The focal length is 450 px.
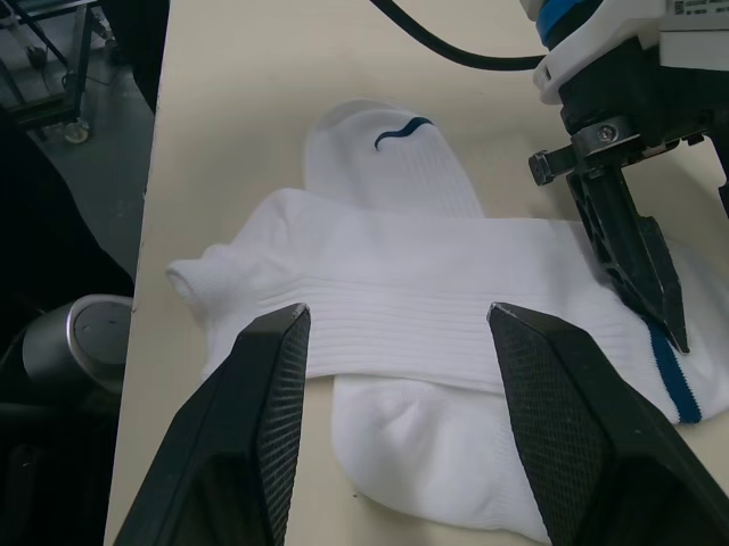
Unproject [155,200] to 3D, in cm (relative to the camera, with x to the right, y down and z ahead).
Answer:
(-11.3, -3.8, 23.8)

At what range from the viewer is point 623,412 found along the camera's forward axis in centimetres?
6.1

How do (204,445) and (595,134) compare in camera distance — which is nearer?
(204,445)

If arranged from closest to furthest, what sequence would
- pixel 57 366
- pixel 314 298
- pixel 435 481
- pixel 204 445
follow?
1. pixel 204 445
2. pixel 435 481
3. pixel 314 298
4. pixel 57 366

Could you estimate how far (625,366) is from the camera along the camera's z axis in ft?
0.509

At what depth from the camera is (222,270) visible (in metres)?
0.203

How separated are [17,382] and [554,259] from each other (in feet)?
1.143

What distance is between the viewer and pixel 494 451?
143 mm

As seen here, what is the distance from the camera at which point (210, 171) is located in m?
0.247

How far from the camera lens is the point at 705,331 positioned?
161mm

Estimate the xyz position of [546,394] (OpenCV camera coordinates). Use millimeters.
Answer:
(30, 21, 74)

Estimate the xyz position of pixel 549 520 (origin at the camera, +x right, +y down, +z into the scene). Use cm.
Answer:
(3.0, 4.1, 7.2)

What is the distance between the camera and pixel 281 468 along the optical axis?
0.234ft

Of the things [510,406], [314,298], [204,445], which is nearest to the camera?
[204,445]

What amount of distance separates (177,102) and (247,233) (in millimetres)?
141

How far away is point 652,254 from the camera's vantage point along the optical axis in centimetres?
16.1

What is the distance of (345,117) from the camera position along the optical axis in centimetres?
26.0

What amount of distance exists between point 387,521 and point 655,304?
0.395 ft

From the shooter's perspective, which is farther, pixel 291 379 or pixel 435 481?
pixel 435 481

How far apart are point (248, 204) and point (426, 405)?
0.446 feet

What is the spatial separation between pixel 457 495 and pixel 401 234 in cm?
10.8

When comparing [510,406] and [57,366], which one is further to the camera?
[57,366]

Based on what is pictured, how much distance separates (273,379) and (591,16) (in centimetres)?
15.3
